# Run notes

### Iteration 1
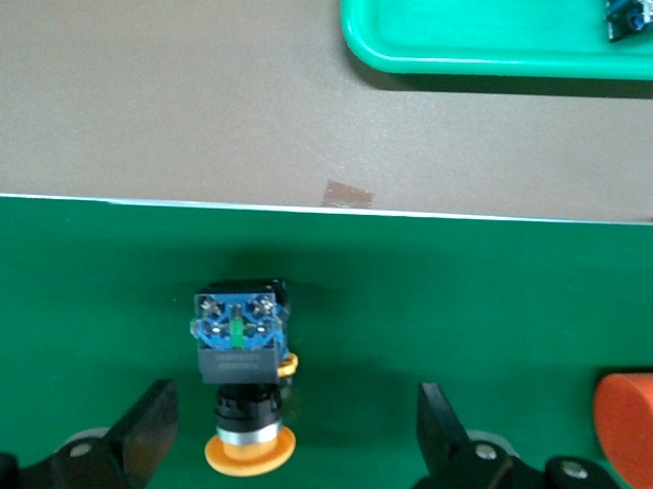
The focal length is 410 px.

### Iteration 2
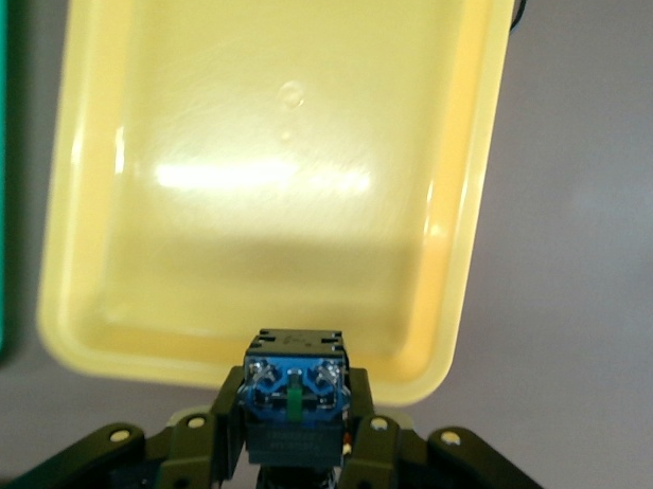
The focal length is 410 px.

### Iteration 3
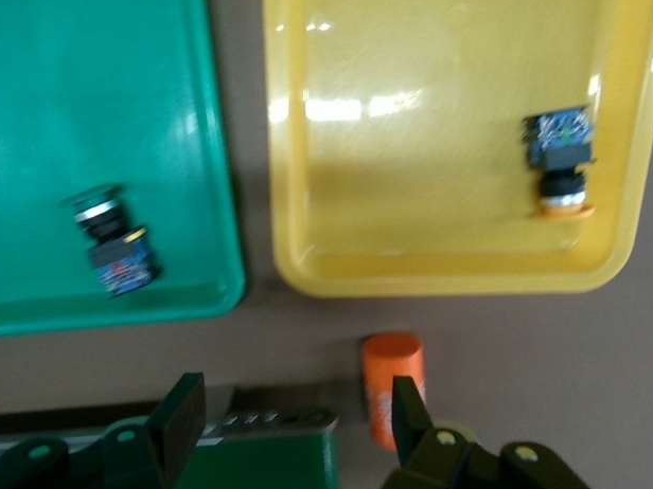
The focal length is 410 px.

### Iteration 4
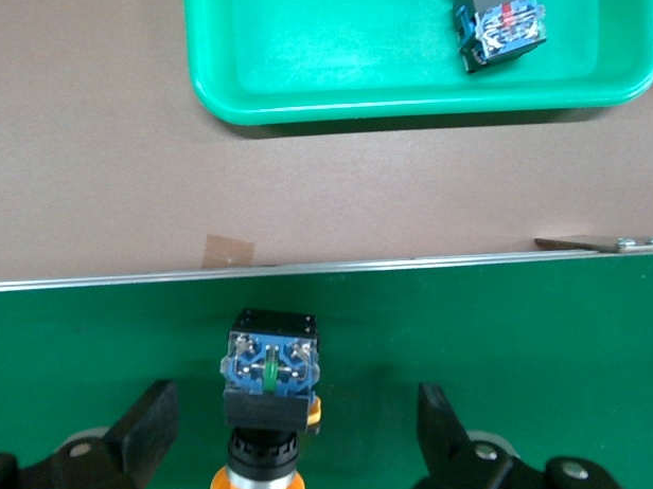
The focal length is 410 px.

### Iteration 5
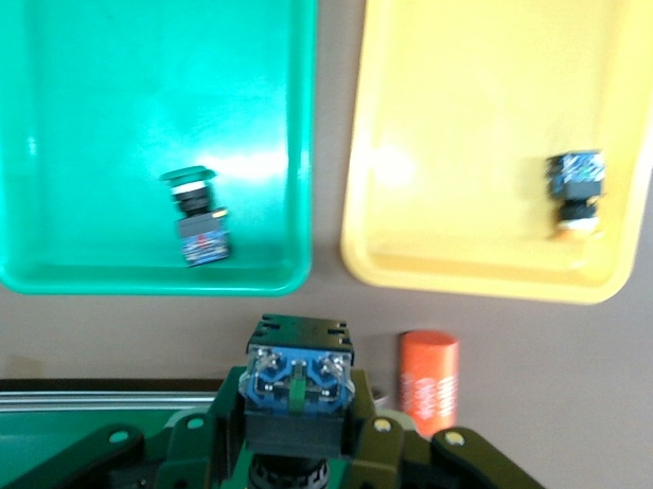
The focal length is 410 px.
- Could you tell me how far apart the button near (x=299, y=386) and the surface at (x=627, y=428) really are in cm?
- 45.3 cm.
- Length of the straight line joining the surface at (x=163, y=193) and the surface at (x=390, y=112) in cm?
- 20.8 cm.
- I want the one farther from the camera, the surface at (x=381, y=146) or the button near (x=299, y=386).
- The surface at (x=381, y=146).
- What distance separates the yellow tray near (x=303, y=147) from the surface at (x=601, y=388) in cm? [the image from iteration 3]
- 33.6 cm.
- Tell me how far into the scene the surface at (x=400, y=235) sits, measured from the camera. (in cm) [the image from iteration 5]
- 37.2 cm.
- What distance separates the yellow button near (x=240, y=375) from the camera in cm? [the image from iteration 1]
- 16.2 cm.
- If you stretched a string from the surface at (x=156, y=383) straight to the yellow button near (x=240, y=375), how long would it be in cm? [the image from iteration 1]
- 3.2 cm.
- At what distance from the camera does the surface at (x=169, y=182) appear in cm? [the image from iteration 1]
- 25.6 cm.
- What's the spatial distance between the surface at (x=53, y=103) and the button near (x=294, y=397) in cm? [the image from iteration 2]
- 25.8 cm.
